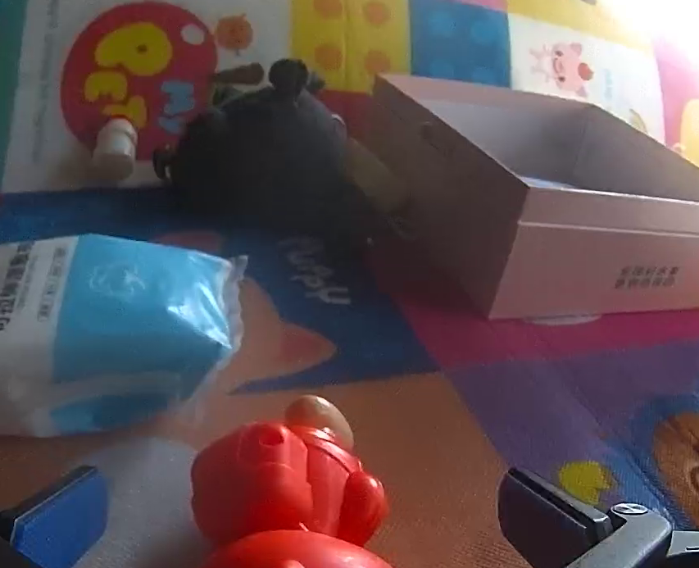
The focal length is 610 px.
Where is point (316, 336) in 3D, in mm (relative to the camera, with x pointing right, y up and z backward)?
(-14, -22, -258)

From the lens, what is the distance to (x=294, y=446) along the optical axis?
127 mm

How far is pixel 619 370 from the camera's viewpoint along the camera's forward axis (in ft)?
0.884

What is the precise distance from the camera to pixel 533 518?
4.54 inches

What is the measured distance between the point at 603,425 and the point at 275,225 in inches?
7.97

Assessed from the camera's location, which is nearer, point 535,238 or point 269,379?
point 269,379

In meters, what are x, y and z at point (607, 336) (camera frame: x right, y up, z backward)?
(0.132, -0.025, -0.293)

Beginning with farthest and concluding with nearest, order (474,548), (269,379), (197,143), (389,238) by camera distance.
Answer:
(389,238) → (197,143) → (269,379) → (474,548)

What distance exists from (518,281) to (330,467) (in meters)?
0.171

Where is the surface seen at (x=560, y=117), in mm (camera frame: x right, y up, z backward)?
(172, 136, -465)

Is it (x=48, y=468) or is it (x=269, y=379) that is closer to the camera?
(x=48, y=468)

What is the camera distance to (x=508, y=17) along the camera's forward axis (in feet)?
1.671

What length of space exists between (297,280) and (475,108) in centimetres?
22.9

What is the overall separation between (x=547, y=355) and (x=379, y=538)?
0.443 feet

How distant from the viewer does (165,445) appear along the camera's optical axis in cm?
19.1

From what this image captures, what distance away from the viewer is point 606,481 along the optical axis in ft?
0.668

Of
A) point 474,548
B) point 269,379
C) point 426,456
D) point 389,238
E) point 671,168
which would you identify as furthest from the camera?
point 671,168

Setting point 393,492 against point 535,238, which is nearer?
point 393,492

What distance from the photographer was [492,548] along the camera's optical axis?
17.3cm

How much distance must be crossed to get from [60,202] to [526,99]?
342mm

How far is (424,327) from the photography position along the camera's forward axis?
0.905 feet

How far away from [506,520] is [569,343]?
173mm

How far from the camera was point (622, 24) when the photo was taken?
22.37 inches
